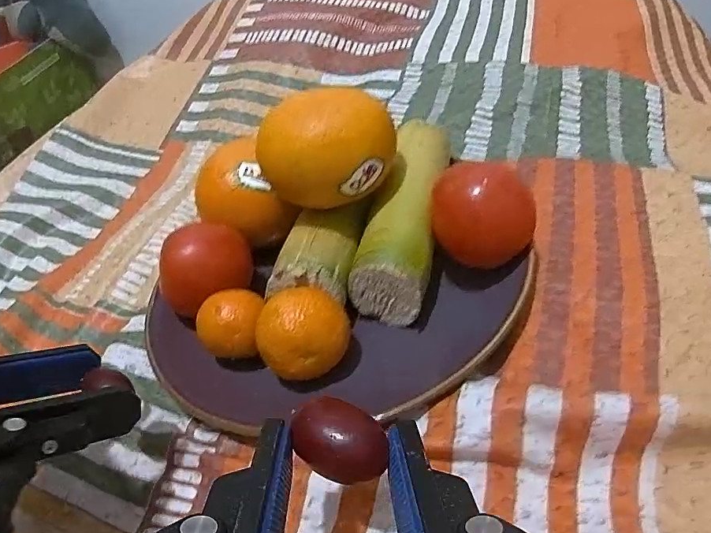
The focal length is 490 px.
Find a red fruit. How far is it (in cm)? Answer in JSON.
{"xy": [206, 260], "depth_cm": 21.8}
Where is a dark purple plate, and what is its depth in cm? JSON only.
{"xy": [394, 370], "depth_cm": 19.1}
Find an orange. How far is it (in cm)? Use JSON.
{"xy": [329, 143], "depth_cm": 18.9}
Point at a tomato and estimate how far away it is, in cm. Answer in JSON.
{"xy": [482, 203], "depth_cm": 18.6}
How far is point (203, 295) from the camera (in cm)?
22.1
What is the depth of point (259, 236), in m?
0.248
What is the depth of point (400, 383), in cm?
18.0
